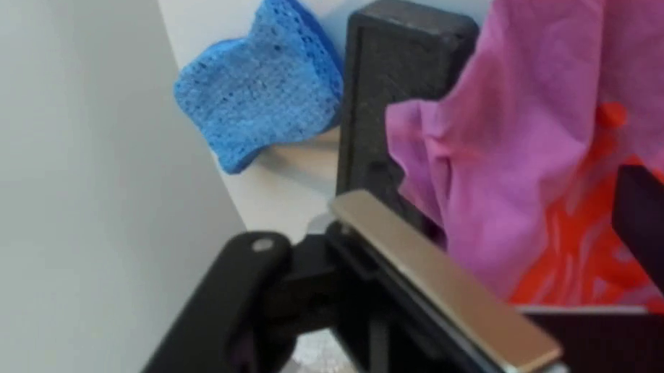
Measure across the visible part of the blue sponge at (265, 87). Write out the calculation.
Actual size ≈ 6.3 cm
Endpoints: (232, 39), (301, 140)
Size in the image = √((301 − 232)² + (140 − 39)²) = 122 px
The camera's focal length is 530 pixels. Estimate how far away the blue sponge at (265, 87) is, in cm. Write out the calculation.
Distance = focal length × actual size ÷ size in the image = 530 × 6.3 ÷ 122 = 27.4 cm
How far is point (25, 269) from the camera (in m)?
0.48
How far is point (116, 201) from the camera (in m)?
0.49
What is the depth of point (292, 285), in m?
0.11
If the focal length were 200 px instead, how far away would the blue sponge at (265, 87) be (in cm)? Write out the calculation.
Distance = focal length × actual size ÷ size in the image = 200 × 6.3 ÷ 122 = 10.3 cm
